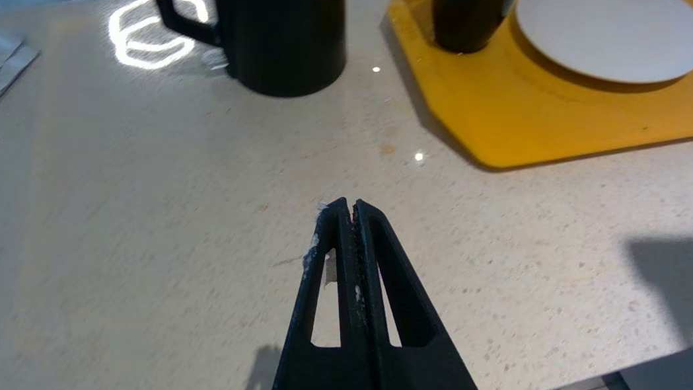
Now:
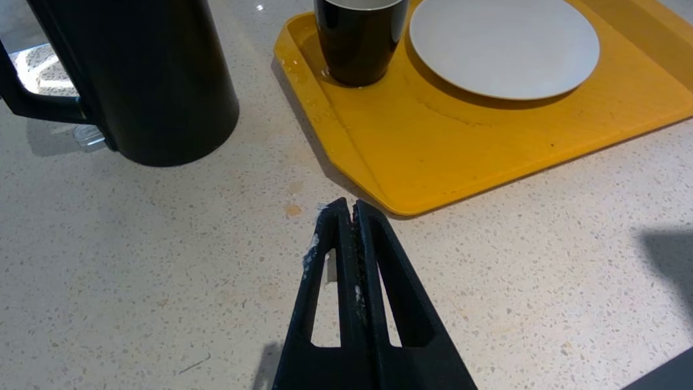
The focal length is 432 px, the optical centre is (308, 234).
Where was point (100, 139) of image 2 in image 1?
[223, 65]
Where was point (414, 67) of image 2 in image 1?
[515, 42]
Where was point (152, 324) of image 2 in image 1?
[254, 224]
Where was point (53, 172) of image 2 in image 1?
[178, 89]
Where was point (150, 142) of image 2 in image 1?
[270, 71]
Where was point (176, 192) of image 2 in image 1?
[283, 120]
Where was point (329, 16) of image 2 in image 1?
out of view
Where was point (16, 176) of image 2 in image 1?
[146, 89]
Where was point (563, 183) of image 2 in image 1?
[651, 163]
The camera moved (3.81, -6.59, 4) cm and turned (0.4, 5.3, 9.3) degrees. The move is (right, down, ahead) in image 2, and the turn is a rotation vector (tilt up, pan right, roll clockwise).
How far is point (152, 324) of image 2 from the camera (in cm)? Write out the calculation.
Same point in image 1: (254, 224)
Lens distortion: small
With the camera's turn undone = (254, 224) rotated by (-0.4, -5.3, -9.3) degrees = (212, 239)
Shift in y = 239 - 324 = -85 px
Pixels from centre = 239 - 234 = 5 px
Depth = (focal length * move down - pixels from centre * move ahead) / shift = (432 * (-6.59) - 5 * 4) / (-85) = (-2846.88 - 20) / (-85) = -2866.88 / (-85) = 33.7 cm
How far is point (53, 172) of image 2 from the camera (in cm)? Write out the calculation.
Same point in image 1: (178, 89)
Lens distortion: small
With the camera's turn undone = (178, 89) rotated by (-0.4, -5.3, -9.3) degrees = (111, 114)
Shift in x = 111 - 53 = 58 px
Pixels from centre = 111 - 308 = -197 px
Depth = (focal length * move right - pixels from centre * move ahead) / shift = (432 * 3.81 - (-197) * 4) / 58 = (1645.92 - (-788)) / 58 = 2433.92 / 58 = 42.0 cm
